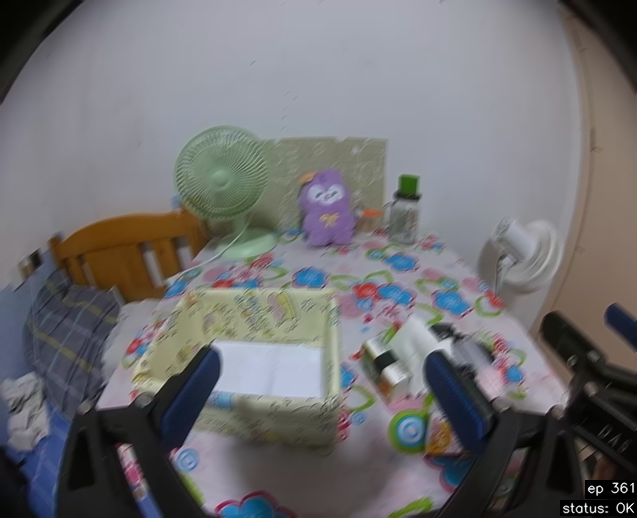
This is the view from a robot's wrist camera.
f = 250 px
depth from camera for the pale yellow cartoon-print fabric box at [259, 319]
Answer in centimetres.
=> Roughly 30.5 cm
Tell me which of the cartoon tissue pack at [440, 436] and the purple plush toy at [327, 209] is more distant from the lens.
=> The purple plush toy
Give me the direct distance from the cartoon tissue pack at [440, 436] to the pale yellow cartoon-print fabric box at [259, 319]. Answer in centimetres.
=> Roughly 25.5 cm
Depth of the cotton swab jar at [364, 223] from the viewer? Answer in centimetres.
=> Roughly 67.4 cm
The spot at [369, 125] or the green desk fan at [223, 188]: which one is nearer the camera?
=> The green desk fan at [223, 188]
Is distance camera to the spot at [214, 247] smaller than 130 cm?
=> Yes
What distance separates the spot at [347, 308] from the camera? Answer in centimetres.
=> Roughly 41.9 cm
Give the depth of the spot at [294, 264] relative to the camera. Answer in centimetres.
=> Roughly 56.0 cm
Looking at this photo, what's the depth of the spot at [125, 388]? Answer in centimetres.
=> Roughly 24.7 cm
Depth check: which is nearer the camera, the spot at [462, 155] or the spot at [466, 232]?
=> The spot at [462, 155]
